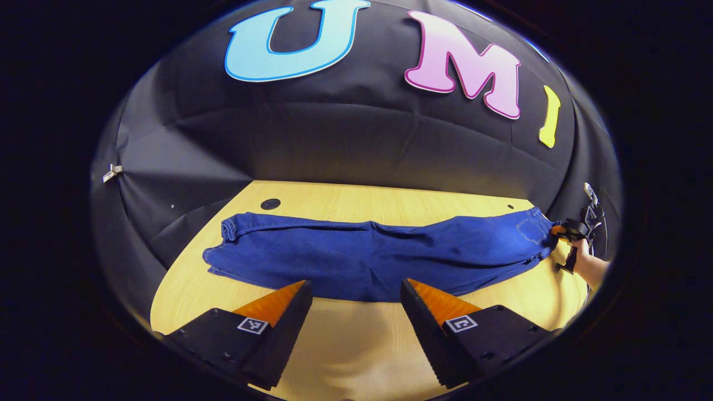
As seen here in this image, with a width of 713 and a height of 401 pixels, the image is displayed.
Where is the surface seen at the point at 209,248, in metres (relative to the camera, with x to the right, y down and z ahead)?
(-0.307, 0.105, 0.265)

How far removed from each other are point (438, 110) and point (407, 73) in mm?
115

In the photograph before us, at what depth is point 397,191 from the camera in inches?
20.92

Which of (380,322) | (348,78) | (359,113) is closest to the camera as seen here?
(380,322)

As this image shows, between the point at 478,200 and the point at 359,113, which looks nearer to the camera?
the point at 359,113

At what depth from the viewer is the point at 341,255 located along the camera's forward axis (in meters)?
0.30

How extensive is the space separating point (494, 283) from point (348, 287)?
26.9cm

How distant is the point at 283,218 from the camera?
36.2cm

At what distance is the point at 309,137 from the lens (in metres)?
0.39

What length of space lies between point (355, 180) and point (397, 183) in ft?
0.42

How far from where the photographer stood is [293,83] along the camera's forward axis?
0.27 metres

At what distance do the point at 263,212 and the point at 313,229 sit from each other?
16.5cm

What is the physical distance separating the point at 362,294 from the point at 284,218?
24.0 cm

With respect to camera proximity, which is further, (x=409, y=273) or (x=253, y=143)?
(x=253, y=143)

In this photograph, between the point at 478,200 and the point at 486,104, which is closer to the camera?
the point at 486,104

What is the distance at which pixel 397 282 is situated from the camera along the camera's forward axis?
250 mm

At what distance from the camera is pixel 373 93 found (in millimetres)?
292

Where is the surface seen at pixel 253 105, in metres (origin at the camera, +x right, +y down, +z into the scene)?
(-0.241, -0.260, 0.302)

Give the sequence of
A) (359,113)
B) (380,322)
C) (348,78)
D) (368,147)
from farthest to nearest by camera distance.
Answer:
(368,147)
(359,113)
(348,78)
(380,322)

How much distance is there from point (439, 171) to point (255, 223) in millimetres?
495

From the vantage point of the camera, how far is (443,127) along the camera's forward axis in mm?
344

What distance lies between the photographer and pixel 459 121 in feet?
1.06

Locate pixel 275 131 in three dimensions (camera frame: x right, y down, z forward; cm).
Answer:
(-20.1, -20.3, 37.4)
